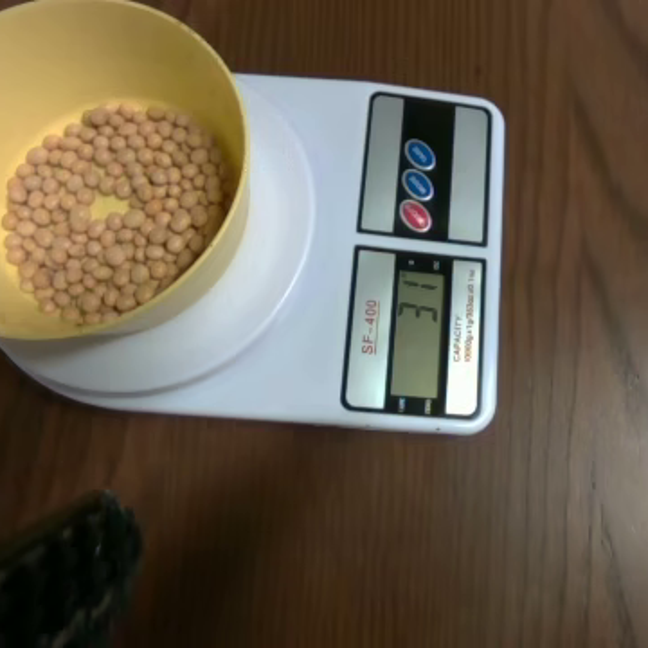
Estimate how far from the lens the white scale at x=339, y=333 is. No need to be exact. It's 24 centimeters away.
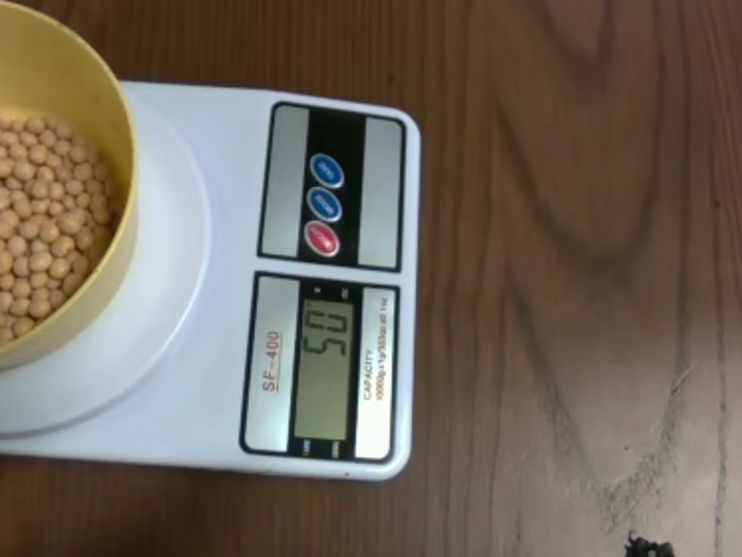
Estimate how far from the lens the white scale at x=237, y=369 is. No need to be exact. It's 23 centimeters away.
